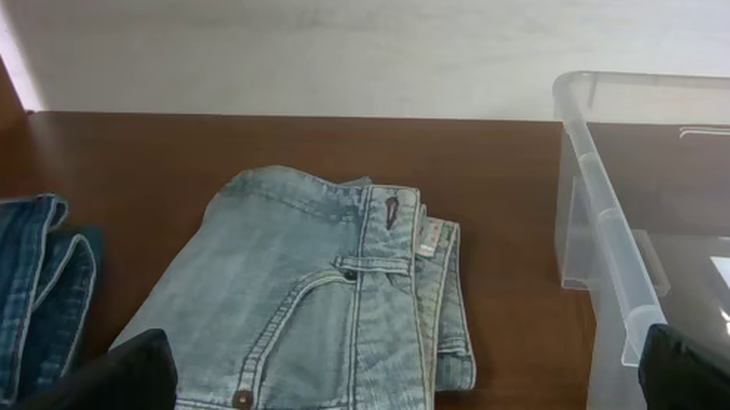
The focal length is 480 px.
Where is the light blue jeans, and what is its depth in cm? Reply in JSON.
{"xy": [302, 307], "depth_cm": 29.6}
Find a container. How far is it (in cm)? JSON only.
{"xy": [721, 216], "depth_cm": 38.6}
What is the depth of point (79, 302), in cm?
30.3
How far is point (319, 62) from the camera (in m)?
0.609
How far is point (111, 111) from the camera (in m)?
0.664
